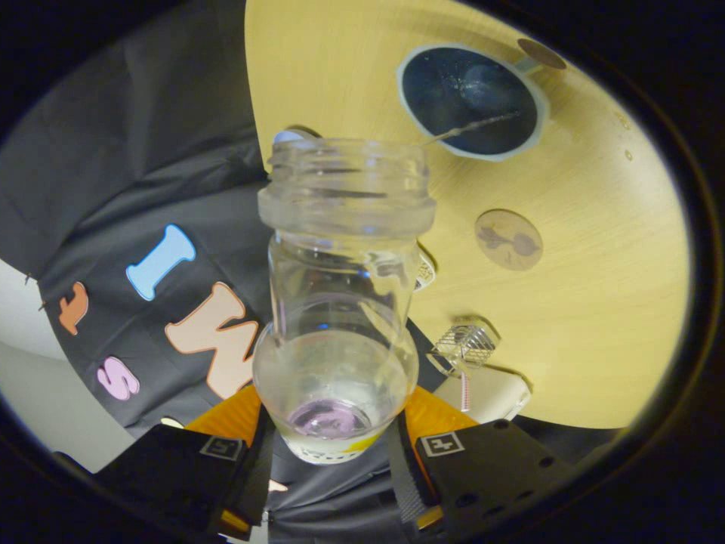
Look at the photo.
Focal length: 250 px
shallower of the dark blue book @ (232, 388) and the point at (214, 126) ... Not visible.
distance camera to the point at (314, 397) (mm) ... 75
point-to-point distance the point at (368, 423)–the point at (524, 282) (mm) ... 292
